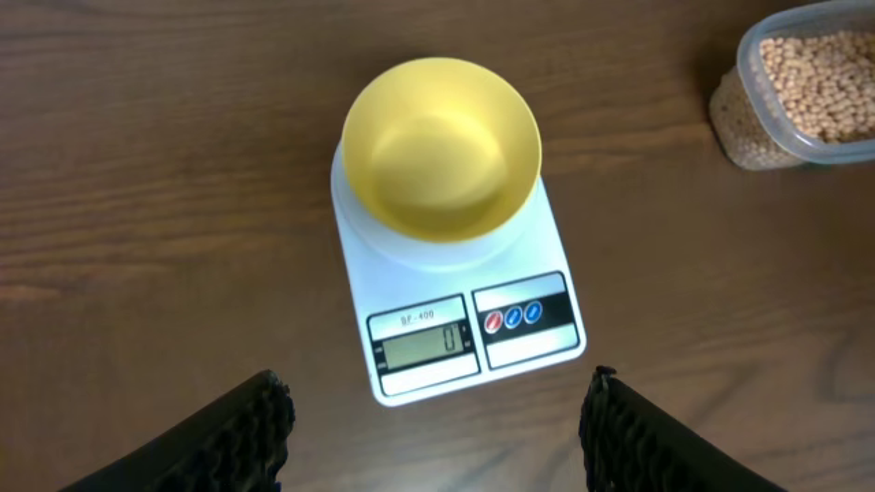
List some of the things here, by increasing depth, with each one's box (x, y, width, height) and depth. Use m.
white digital kitchen scale: [331, 149, 256, 257], 0.302 m
yellow bowl: [342, 57, 199, 185], 0.306 m
clear plastic container: [710, 0, 165, 169], 0.337 m

